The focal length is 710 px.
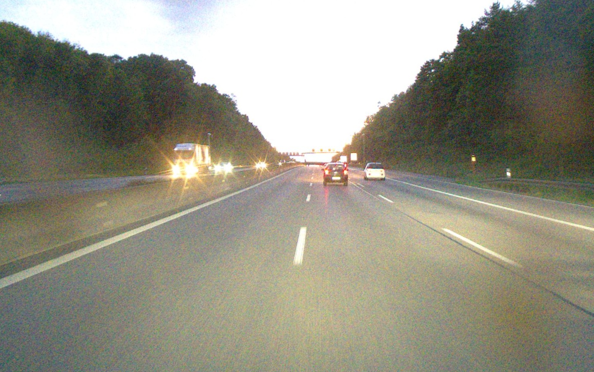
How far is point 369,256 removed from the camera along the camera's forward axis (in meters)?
11.6

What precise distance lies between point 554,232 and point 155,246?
918 cm

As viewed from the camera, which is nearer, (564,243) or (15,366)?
(15,366)

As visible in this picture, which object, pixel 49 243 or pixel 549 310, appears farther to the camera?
pixel 49 243

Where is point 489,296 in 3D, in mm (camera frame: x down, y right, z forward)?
(1242, 2274, 8275)

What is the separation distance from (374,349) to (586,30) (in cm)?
5307

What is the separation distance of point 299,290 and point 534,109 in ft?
202

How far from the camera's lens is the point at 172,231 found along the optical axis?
622 inches

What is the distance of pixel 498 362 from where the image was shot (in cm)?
550

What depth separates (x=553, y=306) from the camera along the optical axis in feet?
25.0

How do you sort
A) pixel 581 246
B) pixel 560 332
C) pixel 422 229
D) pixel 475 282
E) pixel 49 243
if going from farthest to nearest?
pixel 422 229
pixel 581 246
pixel 49 243
pixel 475 282
pixel 560 332

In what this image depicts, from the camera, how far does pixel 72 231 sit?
13.5 metres

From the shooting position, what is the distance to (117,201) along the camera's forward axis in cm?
1701

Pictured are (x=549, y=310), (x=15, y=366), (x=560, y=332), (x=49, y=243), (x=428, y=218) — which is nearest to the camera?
(x=15, y=366)

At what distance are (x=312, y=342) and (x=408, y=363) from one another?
0.94 m

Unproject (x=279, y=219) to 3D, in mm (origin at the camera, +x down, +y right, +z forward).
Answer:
(862, -478, 19215)

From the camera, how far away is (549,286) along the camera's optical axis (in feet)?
29.5

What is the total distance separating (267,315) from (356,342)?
1.32 m

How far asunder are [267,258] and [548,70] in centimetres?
6100

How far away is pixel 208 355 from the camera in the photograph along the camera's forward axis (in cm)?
583

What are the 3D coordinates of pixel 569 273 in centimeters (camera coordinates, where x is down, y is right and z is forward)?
(121, 396, 1013)

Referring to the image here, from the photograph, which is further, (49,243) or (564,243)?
(564,243)

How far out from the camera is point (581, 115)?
179 ft
